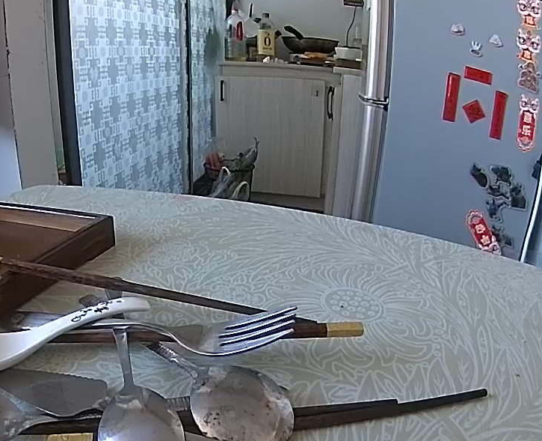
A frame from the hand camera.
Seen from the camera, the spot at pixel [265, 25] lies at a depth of 223.4 cm.
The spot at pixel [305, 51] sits 233.4 cm from the camera.
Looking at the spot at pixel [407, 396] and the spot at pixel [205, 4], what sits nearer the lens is the spot at pixel [407, 396].
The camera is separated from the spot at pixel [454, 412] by 23.1 cm.
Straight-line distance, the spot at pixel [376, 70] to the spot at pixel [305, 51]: 158.0 cm.
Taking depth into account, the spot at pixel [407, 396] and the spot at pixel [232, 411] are 10.5 cm apart.
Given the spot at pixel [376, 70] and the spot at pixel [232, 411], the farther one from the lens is the spot at pixel [376, 70].
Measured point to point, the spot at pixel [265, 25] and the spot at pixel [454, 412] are 229.3 cm apart.
